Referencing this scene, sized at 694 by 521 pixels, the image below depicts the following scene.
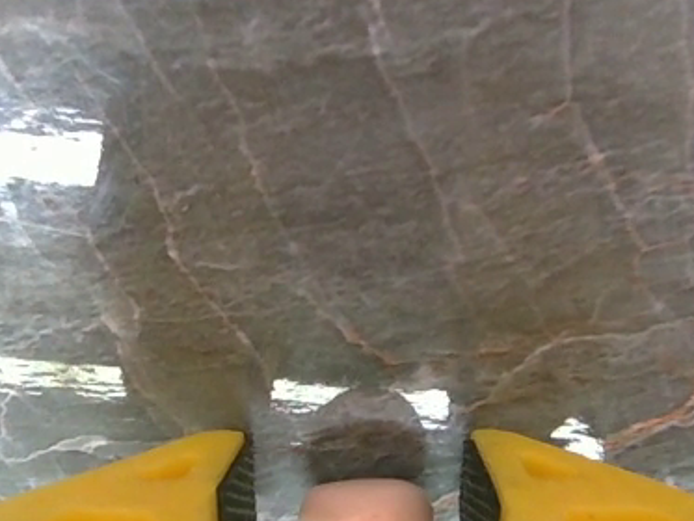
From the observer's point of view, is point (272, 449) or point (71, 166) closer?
point (71, 166)

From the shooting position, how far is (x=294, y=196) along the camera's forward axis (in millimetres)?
72

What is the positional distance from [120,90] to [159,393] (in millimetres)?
39

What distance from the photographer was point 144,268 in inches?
3.06

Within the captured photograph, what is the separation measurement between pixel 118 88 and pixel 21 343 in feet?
0.115

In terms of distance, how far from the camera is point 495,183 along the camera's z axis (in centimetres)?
7.1

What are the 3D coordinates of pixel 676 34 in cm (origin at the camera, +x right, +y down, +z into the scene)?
(2.9, -2.0, 6.2)

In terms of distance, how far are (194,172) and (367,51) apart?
0.021 meters

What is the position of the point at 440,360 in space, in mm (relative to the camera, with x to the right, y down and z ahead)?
(11, 11, 84)

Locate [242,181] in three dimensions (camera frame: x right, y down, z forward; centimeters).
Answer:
(-1.0, -0.8, 7.1)

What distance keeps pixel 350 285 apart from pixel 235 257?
0.013m

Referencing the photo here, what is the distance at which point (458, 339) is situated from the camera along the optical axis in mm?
83

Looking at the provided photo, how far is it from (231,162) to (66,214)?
18 millimetres

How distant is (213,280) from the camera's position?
7.8 centimetres

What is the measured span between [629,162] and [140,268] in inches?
2.01

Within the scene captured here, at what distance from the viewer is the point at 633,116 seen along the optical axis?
6.6cm

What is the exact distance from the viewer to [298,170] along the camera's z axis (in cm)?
7.0

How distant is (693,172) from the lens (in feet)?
0.228

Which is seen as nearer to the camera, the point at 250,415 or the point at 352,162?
the point at 352,162

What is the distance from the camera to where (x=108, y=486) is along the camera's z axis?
77mm

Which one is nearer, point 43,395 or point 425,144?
point 425,144
